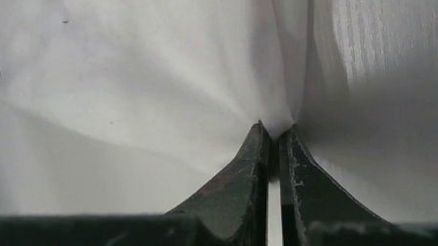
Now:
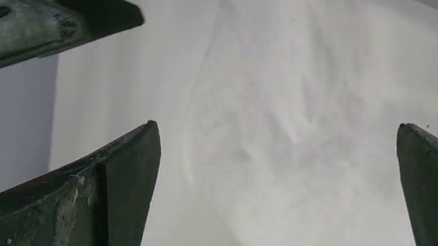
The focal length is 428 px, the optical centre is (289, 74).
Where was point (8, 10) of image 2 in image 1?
moved
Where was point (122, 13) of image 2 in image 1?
moved
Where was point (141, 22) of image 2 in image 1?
out of view
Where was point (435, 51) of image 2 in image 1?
out of view
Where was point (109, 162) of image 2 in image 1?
on the gripper
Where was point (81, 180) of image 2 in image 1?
on the gripper
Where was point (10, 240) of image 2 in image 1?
on the gripper
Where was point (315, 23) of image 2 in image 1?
out of view
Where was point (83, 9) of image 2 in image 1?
out of view
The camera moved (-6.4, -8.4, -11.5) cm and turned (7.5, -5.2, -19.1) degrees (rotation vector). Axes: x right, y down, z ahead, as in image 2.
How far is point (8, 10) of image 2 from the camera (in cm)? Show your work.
In image 1: it moved, so can't triangulate
Depth ~ 19.6 cm
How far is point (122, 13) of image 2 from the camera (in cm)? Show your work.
In image 1: it moved, so can't triangulate
Depth ~ 29.0 cm
